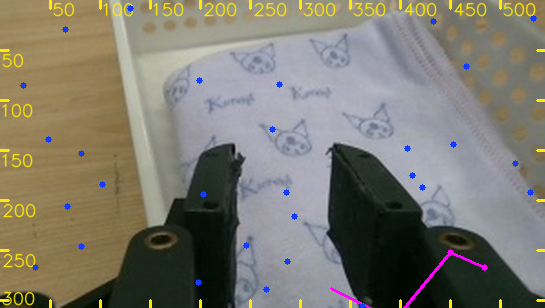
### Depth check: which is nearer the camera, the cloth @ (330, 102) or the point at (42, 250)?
Between the point at (42, 250) and the cloth @ (330, 102), the nearer to the camera turns out to be the point at (42, 250).

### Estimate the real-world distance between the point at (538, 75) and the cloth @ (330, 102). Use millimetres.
The distance separating the point at (538, 75) and the cloth @ (330, 102) is roughly 106 millimetres.

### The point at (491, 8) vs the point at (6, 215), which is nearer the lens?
The point at (491, 8) and the point at (6, 215) differ in depth, and the closer of them is the point at (6, 215).

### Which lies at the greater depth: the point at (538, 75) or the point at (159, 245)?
Given the point at (538, 75) and the point at (159, 245), the farther one from the lens is the point at (538, 75).

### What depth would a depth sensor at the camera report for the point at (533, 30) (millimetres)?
Relative to the camera, the point at (533, 30) sits at a depth of 215 millimetres.

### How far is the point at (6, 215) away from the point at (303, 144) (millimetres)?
Going straight from the point at (6, 215) to the point at (303, 144) covers 162 millimetres.

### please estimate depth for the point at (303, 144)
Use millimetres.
The distance from the camera to the point at (303, 144) is 214 millimetres.

